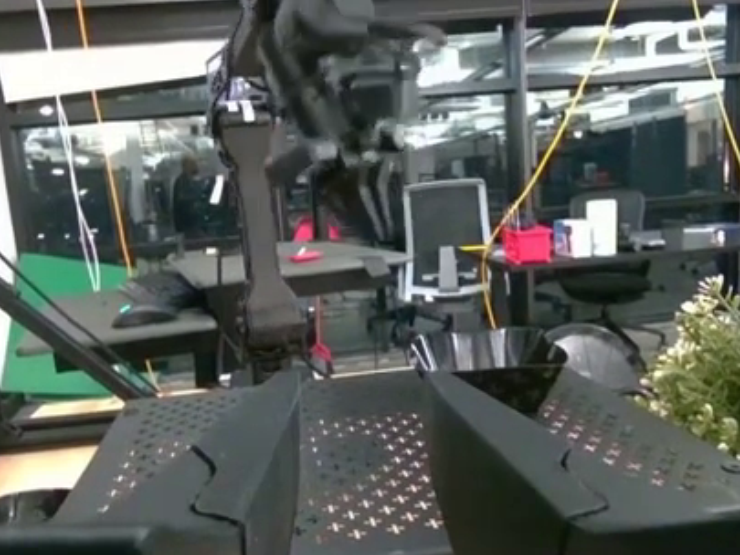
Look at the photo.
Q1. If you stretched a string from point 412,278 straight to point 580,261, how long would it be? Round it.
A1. 3 feet

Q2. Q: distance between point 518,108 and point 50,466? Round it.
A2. 12 feet

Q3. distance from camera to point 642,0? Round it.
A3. 13 feet

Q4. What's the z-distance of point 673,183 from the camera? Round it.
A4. 13 feet

